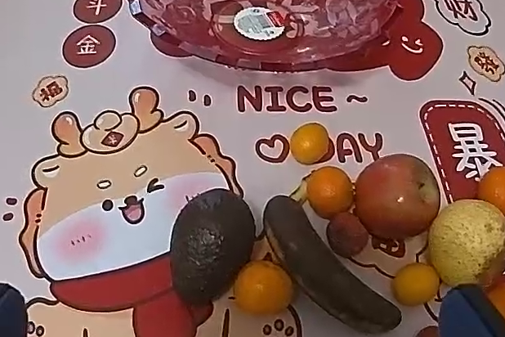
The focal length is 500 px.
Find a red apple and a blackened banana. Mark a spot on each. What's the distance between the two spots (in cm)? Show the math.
Red apple: at (396, 192), depth ≈ 35.0 cm
Blackened banana: at (306, 255), depth ≈ 32.4 cm
Gap across the image ≈ 8.1 cm
Depth gap = 35.0 − 32.4 = 2.6 cm
Total distance = √(gap across the image² + depth gap²) = √(8.1² + 2.6²) = 8.5 cm
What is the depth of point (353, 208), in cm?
37.6
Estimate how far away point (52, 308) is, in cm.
33.3
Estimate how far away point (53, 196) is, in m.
0.388
